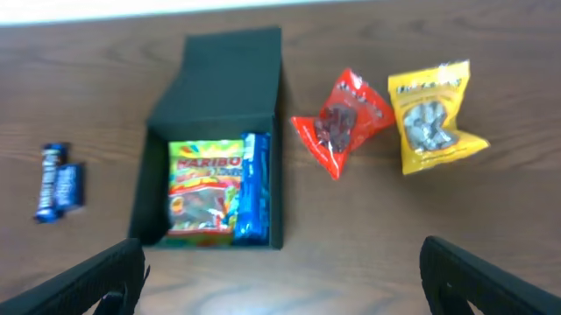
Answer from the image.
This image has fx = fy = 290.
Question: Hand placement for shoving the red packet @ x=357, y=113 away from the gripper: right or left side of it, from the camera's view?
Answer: left

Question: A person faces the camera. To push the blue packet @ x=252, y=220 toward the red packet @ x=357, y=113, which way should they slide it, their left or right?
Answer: left

